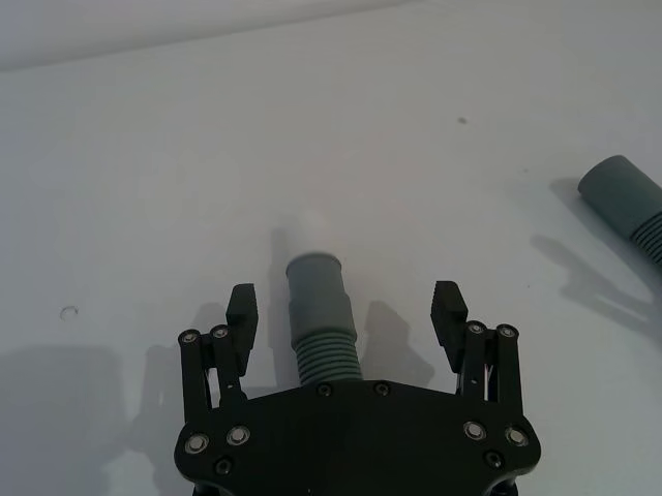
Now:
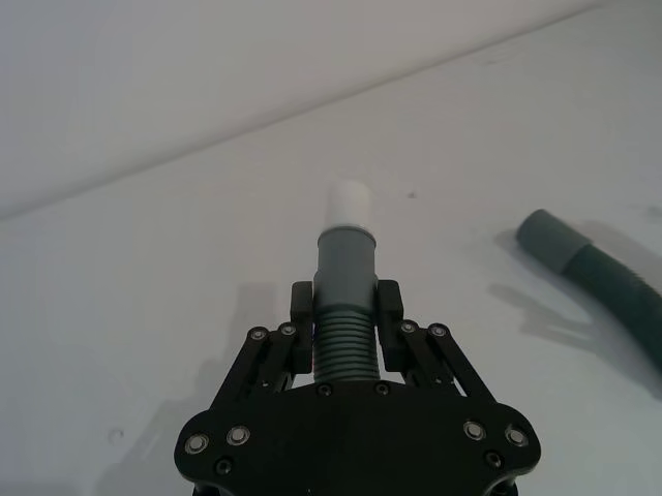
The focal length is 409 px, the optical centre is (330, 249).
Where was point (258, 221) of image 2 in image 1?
[278, 121]
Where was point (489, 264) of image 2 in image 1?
[538, 212]
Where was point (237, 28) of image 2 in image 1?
out of view
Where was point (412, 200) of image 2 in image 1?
[460, 127]
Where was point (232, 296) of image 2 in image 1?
[231, 195]
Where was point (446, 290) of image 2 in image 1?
[479, 232]
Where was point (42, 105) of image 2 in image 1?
out of view
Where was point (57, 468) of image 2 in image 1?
out of view
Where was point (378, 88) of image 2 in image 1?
[447, 0]
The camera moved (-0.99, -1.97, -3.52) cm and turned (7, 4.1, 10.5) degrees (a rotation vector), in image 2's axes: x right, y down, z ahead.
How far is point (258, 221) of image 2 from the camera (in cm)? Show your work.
Same point in image 1: (278, 121)
Lens distortion: small
Corrected for the turn = (278, 121) rotated by (-7, -4.1, -10.5) degrees = (232, 186)
Shift in y = 186 - 221 = -35 px
Pixels from centre = 186 - 249 = -63 px
Depth = (focal length * move down - pixels from centre * move ahead) / shift = (409 * (-1.97) - (-63) * (-3.52)) / (-35) = (-805.73 - 221.76) / (-35) = -1027.49 / (-35) = 29.4 cm
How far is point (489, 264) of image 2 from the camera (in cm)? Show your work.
Same point in image 1: (538, 212)
Lens distortion: small
Corrected for the turn = (538, 212) rotated by (-7, -4.1, -10.5) degrees = (496, 229)
Shift in y = 229 - 264 = -35 px
Pixels from centre = 229 - 249 = -20 px
Depth = (focal length * move down - pixels from centre * move ahead) / shift = (409 * (-1.97) - (-20) * (-3.52)) / (-35) = (-805.73 - 70.4) / (-35) = -876.13 / (-35) = 25.0 cm
